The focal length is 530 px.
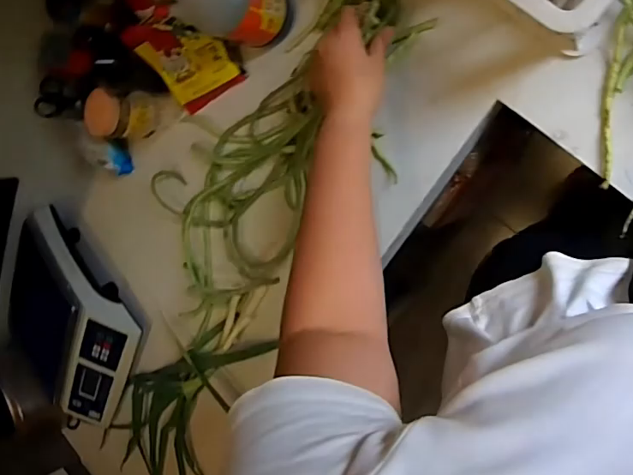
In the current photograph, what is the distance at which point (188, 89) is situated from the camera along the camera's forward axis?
73.9cm

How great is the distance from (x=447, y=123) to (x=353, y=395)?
0.36 m

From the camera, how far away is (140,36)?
26.24 inches

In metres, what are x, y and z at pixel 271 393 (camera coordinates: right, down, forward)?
(-0.032, 0.096, 0.318)

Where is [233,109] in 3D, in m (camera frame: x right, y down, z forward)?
(-0.123, -0.174, 0.726)

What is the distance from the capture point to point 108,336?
874mm

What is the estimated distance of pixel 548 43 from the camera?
0.50 meters

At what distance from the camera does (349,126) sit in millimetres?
489

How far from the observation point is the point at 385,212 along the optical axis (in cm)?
62.1

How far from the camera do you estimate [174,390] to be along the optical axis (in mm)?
893

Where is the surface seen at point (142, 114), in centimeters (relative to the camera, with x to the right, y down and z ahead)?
(-27.8, -17.3, 77.2)

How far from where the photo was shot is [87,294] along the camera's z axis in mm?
866

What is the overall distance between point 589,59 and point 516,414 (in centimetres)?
41.8

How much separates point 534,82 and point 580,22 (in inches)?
6.55

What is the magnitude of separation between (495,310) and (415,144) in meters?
0.22

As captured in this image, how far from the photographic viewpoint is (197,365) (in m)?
0.84
